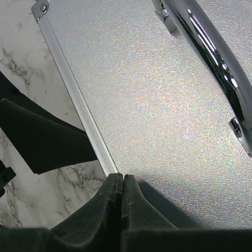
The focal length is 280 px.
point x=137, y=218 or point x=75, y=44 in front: point x=137, y=218
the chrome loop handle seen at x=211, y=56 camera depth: 0.095 metres
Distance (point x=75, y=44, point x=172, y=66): 0.071 metres
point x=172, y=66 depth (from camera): 0.155 metres
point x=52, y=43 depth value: 0.199 metres
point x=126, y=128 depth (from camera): 0.162 metres
